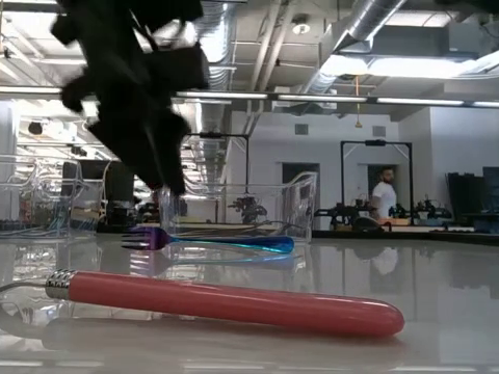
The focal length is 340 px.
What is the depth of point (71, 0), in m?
0.358
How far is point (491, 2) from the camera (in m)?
0.304
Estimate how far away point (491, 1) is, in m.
0.304
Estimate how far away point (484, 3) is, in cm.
30.6
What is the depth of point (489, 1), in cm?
30.5
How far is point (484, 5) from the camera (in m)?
0.307
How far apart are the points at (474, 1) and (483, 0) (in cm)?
0.7
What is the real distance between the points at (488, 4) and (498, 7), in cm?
0.9
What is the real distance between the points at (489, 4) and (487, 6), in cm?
0.3
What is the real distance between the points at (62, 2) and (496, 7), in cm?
42.0
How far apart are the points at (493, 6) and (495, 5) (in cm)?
0.2
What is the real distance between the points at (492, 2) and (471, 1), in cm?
1.6
